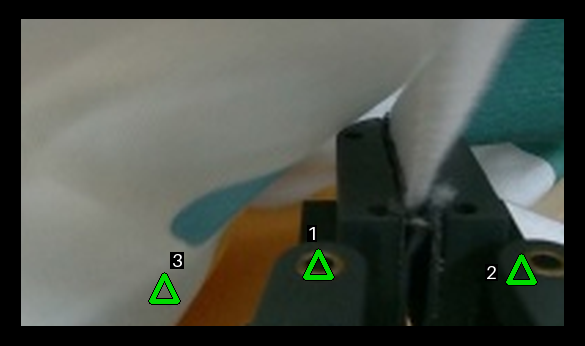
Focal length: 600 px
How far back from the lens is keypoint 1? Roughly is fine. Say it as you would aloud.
seventy-three millimetres
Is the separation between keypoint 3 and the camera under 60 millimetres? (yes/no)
no
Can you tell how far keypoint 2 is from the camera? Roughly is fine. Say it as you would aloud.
sixty-seven millimetres
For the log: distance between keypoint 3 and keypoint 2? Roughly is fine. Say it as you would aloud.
ninety-six millimetres
